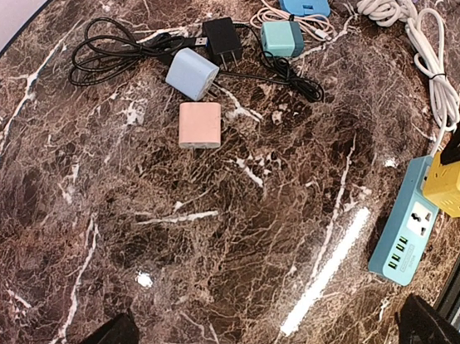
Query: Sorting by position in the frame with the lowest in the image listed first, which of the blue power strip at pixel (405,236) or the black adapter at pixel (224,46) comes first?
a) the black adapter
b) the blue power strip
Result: b
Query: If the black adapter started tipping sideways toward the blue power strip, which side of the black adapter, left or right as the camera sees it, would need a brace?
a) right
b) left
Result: a
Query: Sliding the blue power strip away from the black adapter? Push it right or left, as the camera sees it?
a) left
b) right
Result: b
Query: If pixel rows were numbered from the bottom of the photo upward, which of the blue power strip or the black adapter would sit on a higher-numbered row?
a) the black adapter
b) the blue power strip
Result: a
